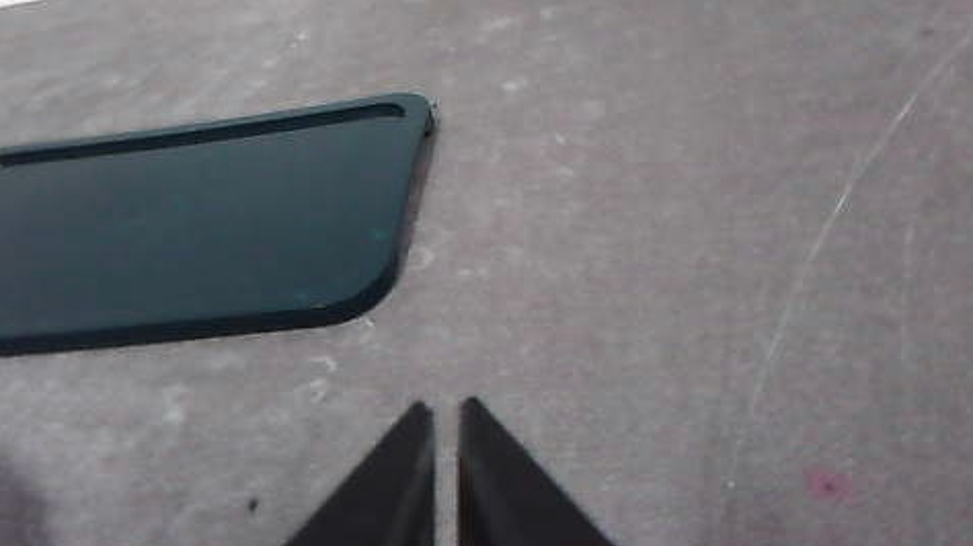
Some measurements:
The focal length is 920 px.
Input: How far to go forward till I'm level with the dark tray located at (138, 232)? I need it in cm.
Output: 27.6 centimetres
